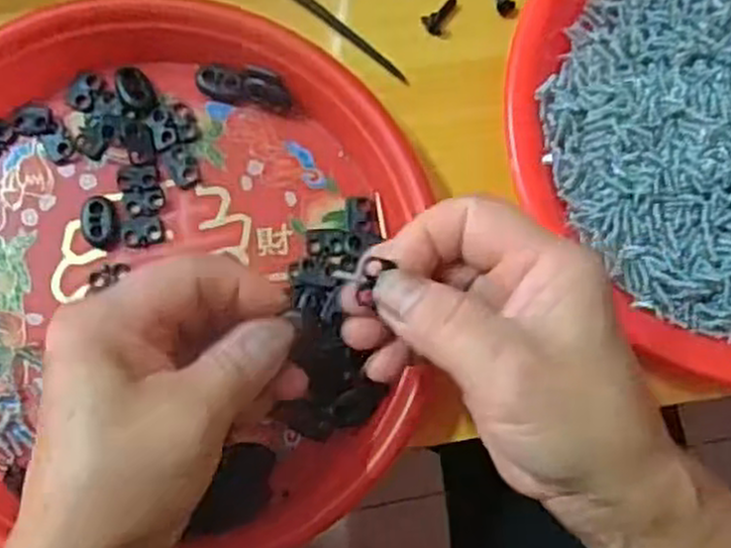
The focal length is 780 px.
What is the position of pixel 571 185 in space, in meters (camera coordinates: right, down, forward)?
(0.090, -0.037, 0.351)

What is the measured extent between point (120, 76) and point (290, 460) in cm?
18.3

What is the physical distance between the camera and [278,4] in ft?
1.232

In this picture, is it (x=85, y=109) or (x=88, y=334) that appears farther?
(x=85, y=109)

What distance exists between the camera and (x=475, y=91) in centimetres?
37.3

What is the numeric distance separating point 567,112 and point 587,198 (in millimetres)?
38

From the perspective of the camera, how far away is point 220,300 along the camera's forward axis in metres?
0.266

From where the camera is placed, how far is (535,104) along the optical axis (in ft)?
1.158

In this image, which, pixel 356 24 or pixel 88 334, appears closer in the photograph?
pixel 88 334

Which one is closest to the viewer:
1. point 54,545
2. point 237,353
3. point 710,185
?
point 54,545

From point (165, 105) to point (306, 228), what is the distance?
8.1cm

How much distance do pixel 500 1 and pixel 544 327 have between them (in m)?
0.197

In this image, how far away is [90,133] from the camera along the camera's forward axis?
353 millimetres

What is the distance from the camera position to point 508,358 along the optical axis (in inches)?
8.96

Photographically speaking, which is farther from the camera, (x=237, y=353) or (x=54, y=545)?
(x=237, y=353)

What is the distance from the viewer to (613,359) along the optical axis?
234 mm

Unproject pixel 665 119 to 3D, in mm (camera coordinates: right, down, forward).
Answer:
(130, -65, 352)

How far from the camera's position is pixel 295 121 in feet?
1.194

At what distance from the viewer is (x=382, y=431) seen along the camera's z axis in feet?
1.038

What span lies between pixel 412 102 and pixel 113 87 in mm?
132

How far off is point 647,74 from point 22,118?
0.897 ft

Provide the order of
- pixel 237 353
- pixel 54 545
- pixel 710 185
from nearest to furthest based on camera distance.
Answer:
pixel 54 545 → pixel 237 353 → pixel 710 185

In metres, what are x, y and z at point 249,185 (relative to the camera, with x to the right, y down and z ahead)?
(-0.052, -0.037, 0.357)
